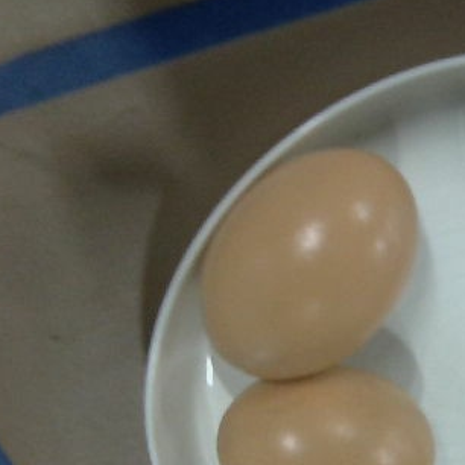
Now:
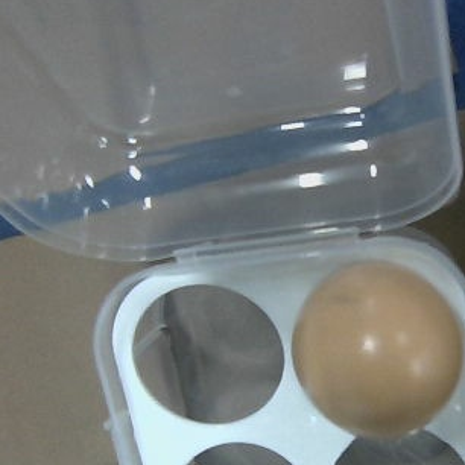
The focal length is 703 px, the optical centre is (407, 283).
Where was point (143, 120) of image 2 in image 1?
out of view
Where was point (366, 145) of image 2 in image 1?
out of view
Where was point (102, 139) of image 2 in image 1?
out of view
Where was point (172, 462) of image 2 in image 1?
out of view
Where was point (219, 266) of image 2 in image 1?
out of view
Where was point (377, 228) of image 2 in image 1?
out of view
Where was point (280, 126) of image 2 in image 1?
out of view
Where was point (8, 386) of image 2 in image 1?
out of view
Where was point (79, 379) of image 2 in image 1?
out of view
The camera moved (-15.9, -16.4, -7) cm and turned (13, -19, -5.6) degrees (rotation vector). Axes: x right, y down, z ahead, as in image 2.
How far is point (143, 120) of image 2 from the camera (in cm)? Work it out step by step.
In image 1: out of view, so can't triangulate
Depth ~ 20.4 cm
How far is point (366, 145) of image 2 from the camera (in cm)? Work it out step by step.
In image 1: out of view, so can't triangulate
Depth ~ 20.2 cm
